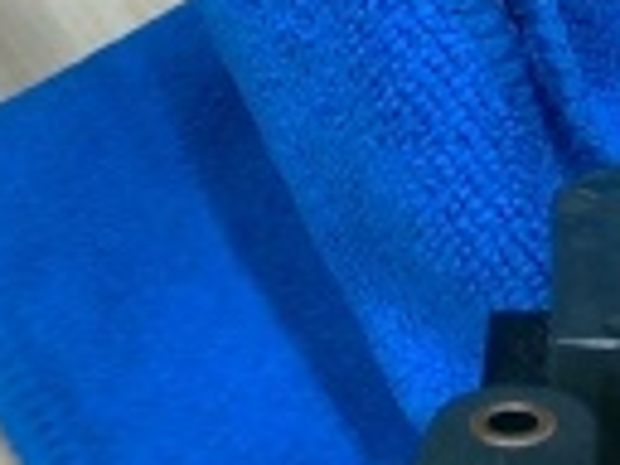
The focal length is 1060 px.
Camera distance of point <79, 108>?
Close to 0.212 m.
Quick one: depth of point <525, 230>?
It's roughly 0.103 m from the lens.
Is point <312, 36> less than 0.3 m from the camera? (Y/N)
Y
which one closer to camera, point <108, 210> or point <511, 326>?
That's point <511, 326>.
Say the depth of point <452, 55>.
It's 0.119 m away.
Has point <554, 404> got more than 0.04 m of space between it and the camera? (Y/N)
Y
